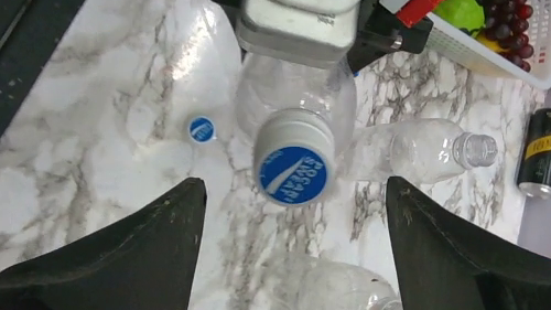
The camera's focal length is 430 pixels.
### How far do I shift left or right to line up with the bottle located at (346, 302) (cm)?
right by 3.3cm

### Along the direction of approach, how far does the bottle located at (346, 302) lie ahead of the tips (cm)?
approx. 3.2cm

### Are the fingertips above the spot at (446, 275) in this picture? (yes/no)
yes

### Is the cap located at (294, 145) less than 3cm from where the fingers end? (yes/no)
yes

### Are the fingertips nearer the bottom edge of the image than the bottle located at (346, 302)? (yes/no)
no

